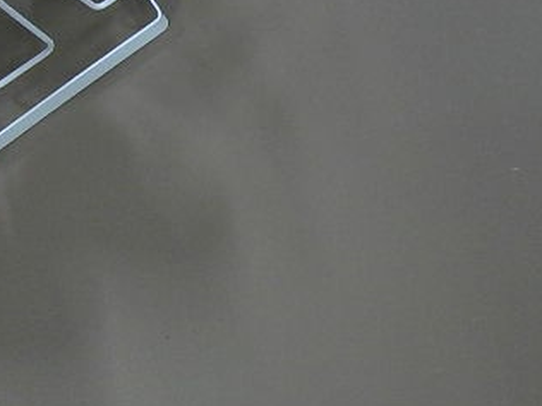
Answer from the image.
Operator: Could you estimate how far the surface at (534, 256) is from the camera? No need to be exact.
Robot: 40cm
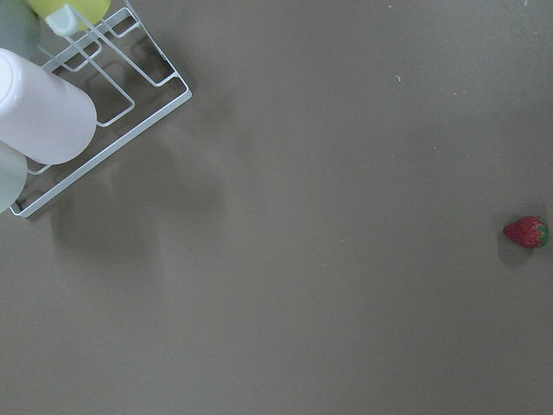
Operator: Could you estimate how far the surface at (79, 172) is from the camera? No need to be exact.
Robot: 43cm
